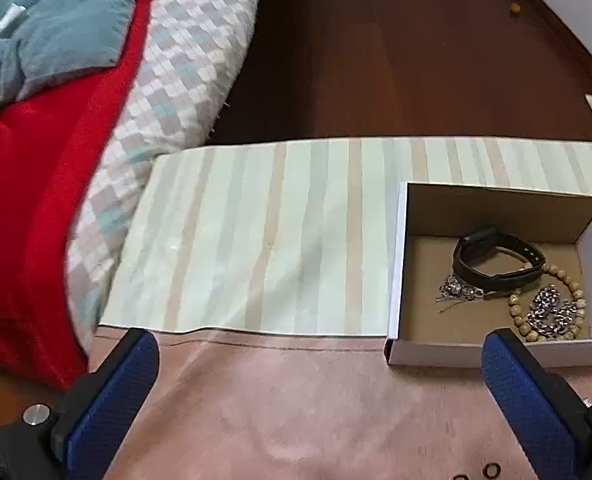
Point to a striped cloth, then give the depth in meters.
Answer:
[263,235], 0.361 meters

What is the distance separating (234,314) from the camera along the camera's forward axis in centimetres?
31.8

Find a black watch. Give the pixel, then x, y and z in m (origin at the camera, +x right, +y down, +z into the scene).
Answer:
(491, 258), at (0.166, 0.018, 0.308)

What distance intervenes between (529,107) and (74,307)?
3.997ft

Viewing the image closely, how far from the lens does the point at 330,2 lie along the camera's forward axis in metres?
1.47

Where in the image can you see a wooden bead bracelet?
(576,288)

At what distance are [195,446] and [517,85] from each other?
4.191 feet

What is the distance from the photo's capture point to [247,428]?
27.3 cm

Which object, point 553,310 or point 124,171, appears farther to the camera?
point 124,171

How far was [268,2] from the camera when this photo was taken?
1.56 meters

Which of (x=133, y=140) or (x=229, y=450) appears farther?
(x=133, y=140)

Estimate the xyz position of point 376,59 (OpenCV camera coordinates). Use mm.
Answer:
(266, -602, 1197)

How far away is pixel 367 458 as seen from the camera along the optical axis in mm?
249

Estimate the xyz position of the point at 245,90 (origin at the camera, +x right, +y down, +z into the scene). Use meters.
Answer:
(-0.166, -0.480, 1.205)

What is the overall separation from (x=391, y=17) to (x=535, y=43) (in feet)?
1.90

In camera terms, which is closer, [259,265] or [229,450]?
[229,450]

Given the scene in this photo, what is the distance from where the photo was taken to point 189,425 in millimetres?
277

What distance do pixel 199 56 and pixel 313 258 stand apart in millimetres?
391

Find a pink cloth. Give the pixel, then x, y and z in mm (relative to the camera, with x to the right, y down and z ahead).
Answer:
[303, 454], at (3, 157, 258)

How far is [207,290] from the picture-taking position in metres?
0.34

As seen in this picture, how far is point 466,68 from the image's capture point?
43.91 inches
